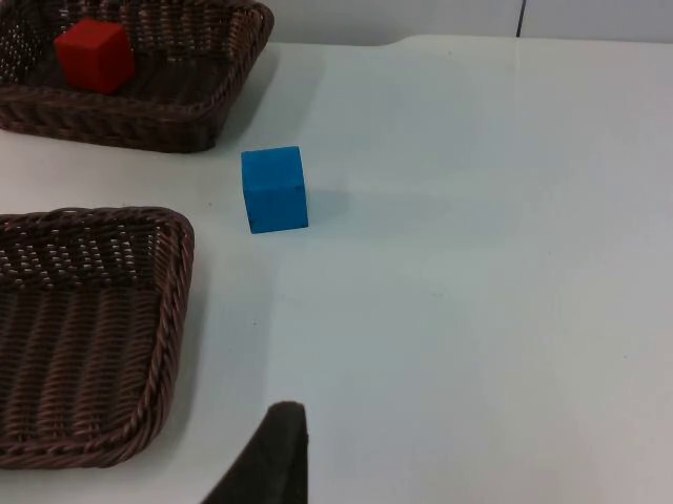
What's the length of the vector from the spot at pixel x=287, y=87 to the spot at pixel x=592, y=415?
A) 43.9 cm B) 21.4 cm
A

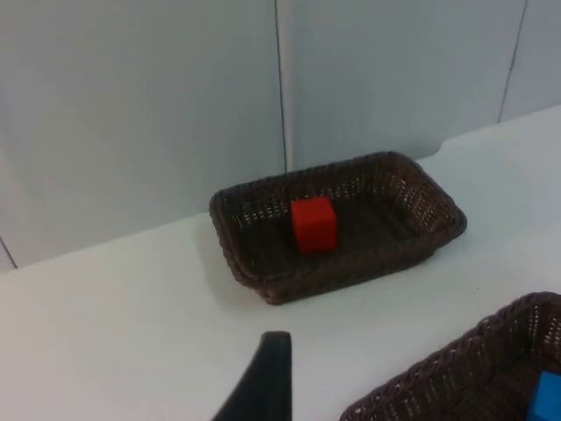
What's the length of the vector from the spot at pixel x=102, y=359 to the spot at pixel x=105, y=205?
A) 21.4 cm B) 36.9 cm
A

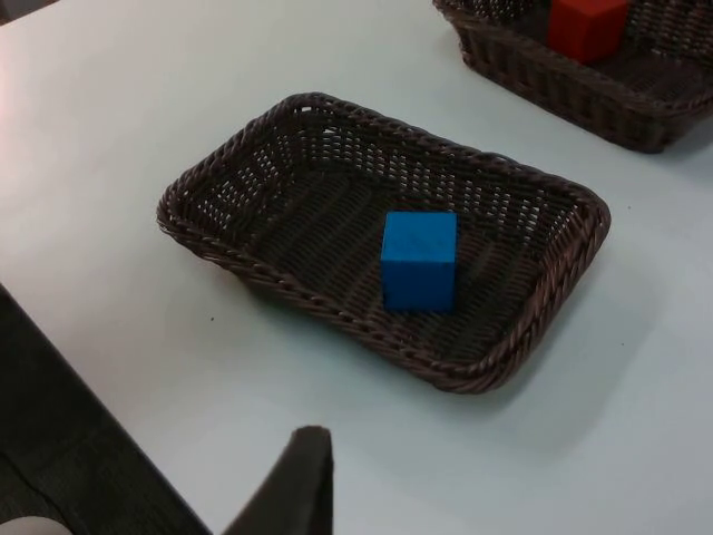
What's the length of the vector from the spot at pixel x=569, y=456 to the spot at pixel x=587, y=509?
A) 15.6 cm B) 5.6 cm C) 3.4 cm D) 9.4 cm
C

